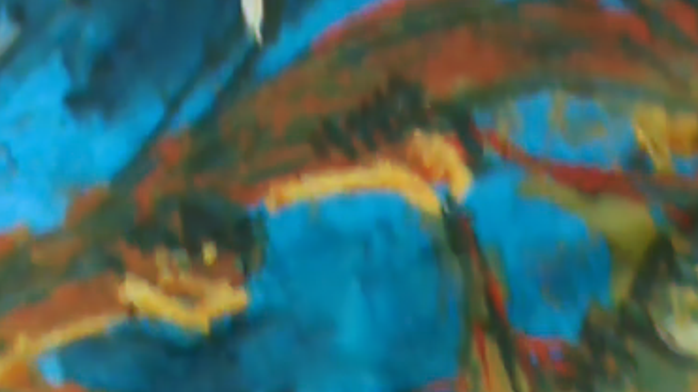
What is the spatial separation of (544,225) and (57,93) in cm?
17.8

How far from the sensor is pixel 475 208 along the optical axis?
29.3cm

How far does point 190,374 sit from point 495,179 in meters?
0.126

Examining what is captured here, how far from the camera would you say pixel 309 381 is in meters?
0.294

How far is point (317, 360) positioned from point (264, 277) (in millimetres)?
34

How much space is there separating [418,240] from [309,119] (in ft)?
0.187

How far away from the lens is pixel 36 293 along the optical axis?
30.3 cm

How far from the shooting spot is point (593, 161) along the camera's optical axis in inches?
11.43

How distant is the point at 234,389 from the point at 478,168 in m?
0.114

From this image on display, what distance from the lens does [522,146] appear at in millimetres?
293

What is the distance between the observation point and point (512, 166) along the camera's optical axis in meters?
0.292

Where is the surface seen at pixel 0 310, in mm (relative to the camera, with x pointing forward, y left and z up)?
(303, 123, -40)

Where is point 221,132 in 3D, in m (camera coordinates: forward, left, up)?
(0.301, 0.045, 0.022)

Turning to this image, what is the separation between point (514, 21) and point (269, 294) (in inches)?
5.02

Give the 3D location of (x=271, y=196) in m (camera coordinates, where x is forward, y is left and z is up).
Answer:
(0.298, 0.027, 0.000)

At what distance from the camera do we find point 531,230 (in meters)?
0.290

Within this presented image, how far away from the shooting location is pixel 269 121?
30.0cm

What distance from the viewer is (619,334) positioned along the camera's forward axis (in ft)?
0.939
